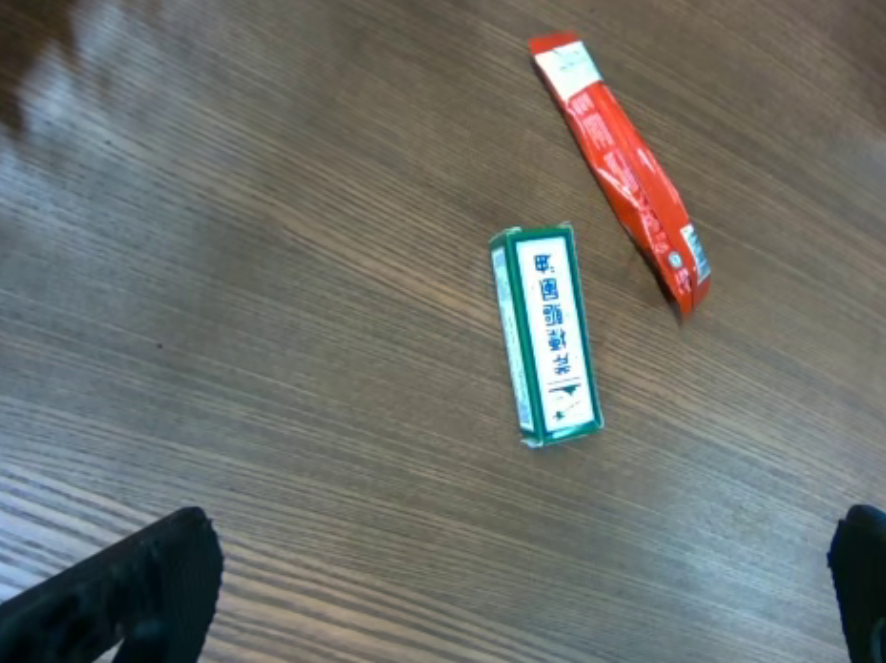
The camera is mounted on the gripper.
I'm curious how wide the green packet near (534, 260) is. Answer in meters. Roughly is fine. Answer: 0.04 meters.
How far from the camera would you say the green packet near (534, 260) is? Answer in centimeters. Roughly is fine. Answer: 27 centimeters.
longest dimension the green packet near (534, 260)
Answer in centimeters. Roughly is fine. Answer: 9 centimeters.
